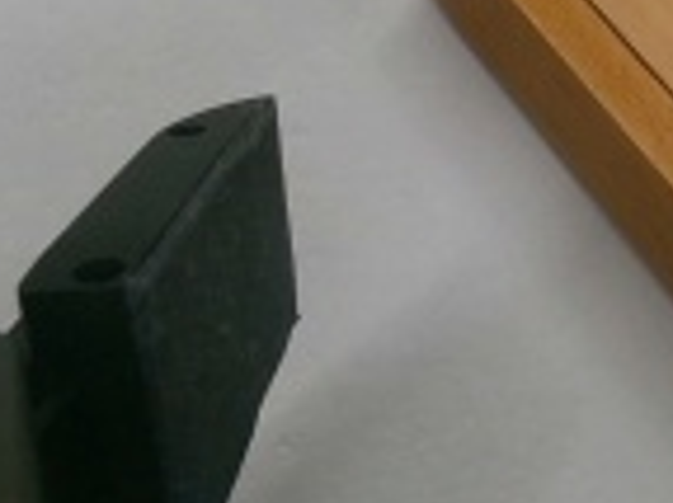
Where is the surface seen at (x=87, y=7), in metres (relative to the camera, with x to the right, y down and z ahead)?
(-0.037, -0.037, 0.163)

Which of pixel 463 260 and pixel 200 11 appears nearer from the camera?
pixel 463 260

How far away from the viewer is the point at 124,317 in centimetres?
7.5

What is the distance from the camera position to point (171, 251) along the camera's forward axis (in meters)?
0.080

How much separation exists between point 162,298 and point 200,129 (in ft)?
0.088

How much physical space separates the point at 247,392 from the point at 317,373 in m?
0.040

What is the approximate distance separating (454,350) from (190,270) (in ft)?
0.197

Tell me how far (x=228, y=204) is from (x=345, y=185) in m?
0.058

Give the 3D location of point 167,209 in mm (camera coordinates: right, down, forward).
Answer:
(-13, -3, 84)

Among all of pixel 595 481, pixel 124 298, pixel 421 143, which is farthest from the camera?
pixel 421 143

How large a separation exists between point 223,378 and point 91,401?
14mm

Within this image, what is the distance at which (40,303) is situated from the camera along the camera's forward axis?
76 mm

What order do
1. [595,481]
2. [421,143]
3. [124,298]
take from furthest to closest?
[421,143], [595,481], [124,298]

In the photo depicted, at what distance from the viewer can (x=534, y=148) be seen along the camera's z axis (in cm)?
15.0

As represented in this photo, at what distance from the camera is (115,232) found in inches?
3.20

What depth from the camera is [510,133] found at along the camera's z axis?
151mm

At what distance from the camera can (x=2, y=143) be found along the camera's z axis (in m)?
0.152

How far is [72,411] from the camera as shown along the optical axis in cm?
7.8

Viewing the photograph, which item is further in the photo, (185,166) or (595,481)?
(595,481)

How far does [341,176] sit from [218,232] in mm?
61

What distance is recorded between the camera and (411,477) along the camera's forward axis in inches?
5.06

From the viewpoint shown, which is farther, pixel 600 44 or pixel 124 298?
pixel 600 44

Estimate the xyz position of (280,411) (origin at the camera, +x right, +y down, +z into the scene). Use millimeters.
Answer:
(-6, 20, 133)
